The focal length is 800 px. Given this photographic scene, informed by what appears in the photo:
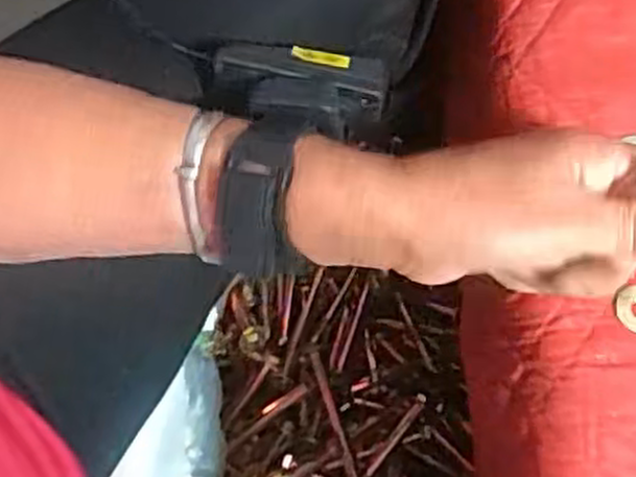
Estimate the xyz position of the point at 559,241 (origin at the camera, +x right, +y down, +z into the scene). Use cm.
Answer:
(8.7, 0.1, 28.3)

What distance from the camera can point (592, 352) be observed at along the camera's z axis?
0.361 meters

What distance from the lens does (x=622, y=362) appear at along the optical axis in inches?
14.13

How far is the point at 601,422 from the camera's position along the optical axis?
0.358 metres

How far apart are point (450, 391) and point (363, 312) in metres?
0.090

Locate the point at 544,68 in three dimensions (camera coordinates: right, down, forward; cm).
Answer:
(11.1, -8.3, 37.7)

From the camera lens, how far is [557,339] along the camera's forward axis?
0.365m

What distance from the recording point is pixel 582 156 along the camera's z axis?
291mm

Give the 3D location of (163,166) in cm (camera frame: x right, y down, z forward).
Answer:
(-5.8, -2.9, 31.6)

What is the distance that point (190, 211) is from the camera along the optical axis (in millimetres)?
321

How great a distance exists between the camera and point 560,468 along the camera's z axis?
0.362m

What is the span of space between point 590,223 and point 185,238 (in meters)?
0.161

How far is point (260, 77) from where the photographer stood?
12.87 inches

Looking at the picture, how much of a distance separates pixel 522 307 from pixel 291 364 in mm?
268

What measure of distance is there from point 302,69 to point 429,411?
353 mm

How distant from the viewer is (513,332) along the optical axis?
0.382 metres
